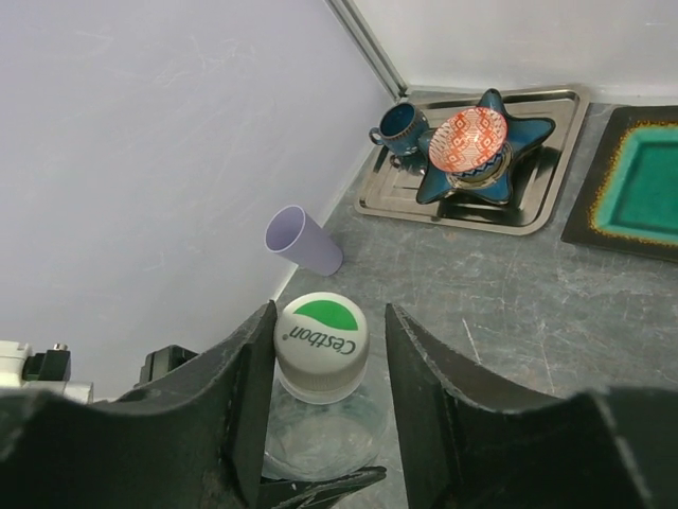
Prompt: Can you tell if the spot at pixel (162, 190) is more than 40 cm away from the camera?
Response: Yes

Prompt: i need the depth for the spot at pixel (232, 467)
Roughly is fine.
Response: The distance between the lens and the spot at pixel (232, 467) is 8 cm.

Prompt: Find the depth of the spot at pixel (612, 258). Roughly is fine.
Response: Seen from the camera, the spot at pixel (612, 258) lies at a depth of 49 cm.

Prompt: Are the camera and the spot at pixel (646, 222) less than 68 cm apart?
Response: Yes

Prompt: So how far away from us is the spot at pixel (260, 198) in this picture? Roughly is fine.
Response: The image puts the spot at pixel (260, 198) at a depth of 79 cm.

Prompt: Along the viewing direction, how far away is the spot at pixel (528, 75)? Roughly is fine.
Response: The spot at pixel (528, 75) has a depth from the camera of 67 cm.

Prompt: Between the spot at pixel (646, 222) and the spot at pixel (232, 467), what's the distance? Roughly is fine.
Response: distance from the spot at pixel (646, 222) to the spot at pixel (232, 467) is roughly 55 cm

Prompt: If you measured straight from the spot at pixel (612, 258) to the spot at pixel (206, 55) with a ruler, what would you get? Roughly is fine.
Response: The straight-line distance between the spot at pixel (612, 258) and the spot at pixel (206, 55) is 64 cm.

